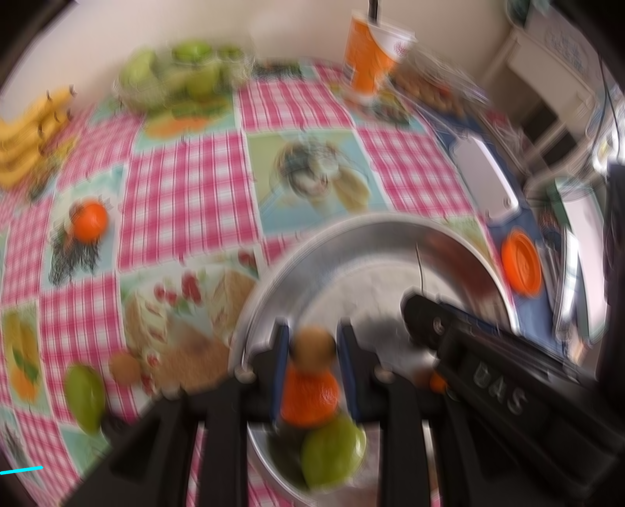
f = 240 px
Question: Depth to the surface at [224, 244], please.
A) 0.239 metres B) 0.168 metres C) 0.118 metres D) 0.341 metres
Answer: B

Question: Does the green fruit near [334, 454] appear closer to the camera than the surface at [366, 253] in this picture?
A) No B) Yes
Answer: B

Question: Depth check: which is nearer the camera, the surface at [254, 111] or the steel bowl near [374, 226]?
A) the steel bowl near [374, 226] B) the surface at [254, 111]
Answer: A

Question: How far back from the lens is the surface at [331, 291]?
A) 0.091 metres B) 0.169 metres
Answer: B

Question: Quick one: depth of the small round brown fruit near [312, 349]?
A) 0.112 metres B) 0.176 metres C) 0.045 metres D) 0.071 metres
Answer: A

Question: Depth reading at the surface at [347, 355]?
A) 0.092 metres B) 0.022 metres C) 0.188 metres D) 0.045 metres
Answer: A

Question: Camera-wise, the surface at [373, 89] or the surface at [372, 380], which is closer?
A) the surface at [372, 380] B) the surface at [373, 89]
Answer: A

